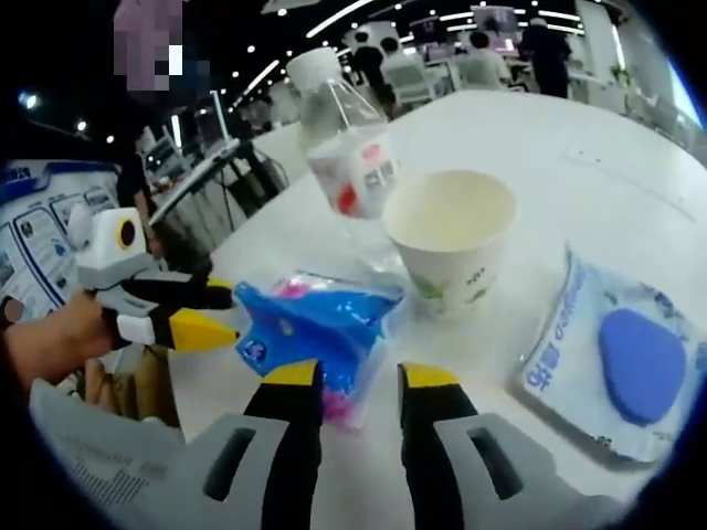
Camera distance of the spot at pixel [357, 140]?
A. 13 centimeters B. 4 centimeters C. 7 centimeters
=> A.
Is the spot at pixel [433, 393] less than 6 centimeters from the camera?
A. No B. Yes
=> A.
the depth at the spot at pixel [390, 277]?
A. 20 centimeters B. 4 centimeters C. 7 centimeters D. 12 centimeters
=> A.
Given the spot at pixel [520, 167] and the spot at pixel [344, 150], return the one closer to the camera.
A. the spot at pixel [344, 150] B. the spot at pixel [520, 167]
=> A.
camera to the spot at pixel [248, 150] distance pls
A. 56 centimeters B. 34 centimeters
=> A.
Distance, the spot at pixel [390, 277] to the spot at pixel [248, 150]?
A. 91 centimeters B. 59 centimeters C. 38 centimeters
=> B.
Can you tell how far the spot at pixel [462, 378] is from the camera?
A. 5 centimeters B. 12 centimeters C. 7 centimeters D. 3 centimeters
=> B.
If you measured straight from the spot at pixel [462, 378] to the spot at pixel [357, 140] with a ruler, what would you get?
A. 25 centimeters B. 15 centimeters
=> B.
